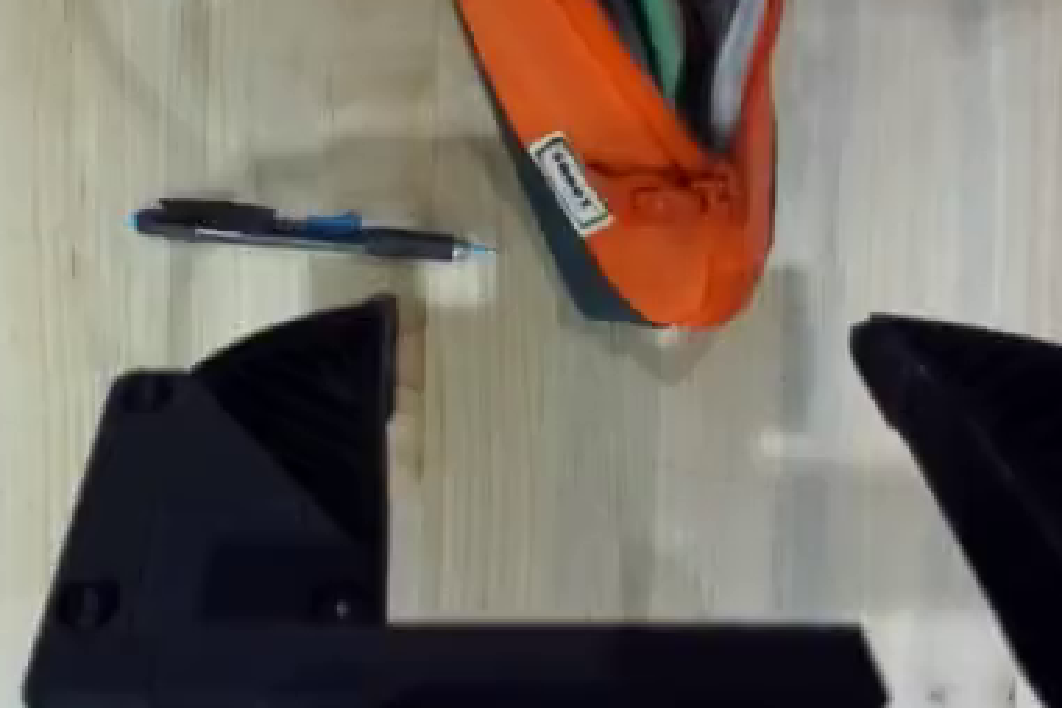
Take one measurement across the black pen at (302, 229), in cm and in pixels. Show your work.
Actual span ≈ 14.0 cm
Edge pixels: (135, 215), (485, 245)
Apparent span = sqrt((485 - 135)^2 + (245 - 215)^2) = 351 px
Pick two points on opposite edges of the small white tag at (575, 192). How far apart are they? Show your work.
Actual span ≈ 3.7 cm
Edge pixels: (544, 140), (599, 231)
Apparent span = sqrt((599 - 544)^2 + (231 - 140)^2) = 106 px
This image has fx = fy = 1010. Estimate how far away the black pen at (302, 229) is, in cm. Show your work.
Distance = focal length * actual span / apparent span = 1010 * 14.0 / 351 = 40.3 cm
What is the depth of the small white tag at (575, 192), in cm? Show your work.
Distance = focal length * actual span / apparent span = 1010 * 3.7 / 106 = 35.3 cm
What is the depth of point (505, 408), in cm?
40.2
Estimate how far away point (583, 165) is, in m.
0.345
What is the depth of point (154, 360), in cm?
41.6
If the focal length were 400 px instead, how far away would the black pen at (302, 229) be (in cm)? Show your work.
Distance = focal length * actual span / apparent span = 400 * 14.0 / 351 = 16.0 cm
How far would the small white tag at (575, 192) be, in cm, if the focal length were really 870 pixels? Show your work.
Distance = focal length * actual span / apparent span = 870 * 3.7 / 106 = 30.4 cm
